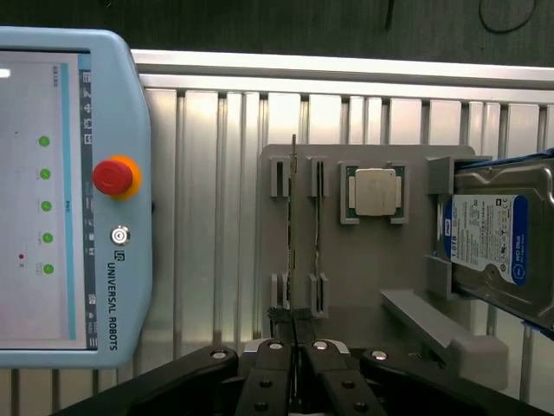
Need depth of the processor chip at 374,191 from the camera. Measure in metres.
It's 0.315 metres away.
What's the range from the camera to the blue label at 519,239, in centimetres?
Roughly 22.0 centimetres from the viewpoint.
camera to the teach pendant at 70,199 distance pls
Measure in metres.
Somewhere near 0.294 metres.
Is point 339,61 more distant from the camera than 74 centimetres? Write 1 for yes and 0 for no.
0
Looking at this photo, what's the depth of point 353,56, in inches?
Depth: 46.5 inches.
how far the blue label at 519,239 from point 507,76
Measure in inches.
It's about 8.0 inches.
